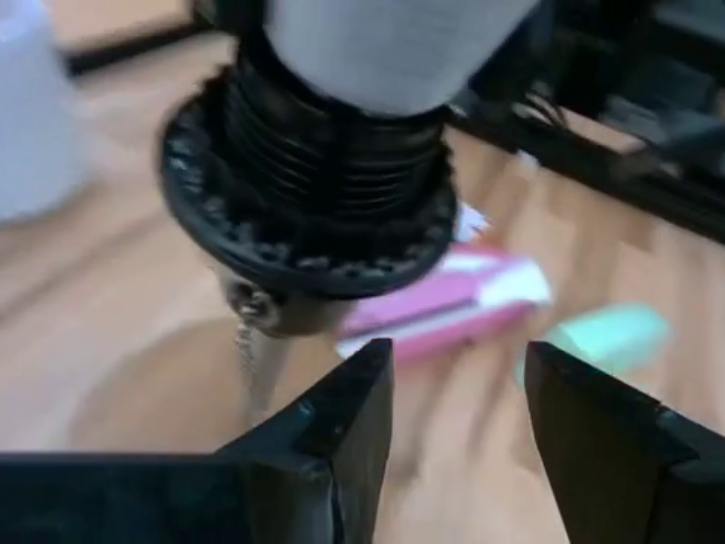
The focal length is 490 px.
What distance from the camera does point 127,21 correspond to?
2.064 ft

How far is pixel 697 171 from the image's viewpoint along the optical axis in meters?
0.567

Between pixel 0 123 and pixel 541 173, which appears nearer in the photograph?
pixel 0 123

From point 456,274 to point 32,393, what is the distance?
26.0 cm

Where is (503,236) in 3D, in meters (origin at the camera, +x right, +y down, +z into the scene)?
(0.133, -0.033, 0.449)

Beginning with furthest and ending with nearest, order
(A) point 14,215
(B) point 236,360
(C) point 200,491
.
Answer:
(A) point 14,215 → (B) point 236,360 → (C) point 200,491

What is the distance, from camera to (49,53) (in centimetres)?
33.5

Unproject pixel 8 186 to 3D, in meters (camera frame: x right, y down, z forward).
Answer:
(-0.230, -0.056, 0.336)

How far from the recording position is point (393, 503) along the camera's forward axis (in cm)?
26.0

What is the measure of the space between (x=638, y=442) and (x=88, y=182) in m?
0.436

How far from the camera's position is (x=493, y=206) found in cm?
48.3

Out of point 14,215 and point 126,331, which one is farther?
point 14,215

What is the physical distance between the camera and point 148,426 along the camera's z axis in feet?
0.888

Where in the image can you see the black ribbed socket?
[314,180]

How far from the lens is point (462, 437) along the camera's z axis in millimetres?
295

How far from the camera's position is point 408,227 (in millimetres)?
106

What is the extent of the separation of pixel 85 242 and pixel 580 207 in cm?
46.0

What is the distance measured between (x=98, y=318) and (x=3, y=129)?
12.9 centimetres
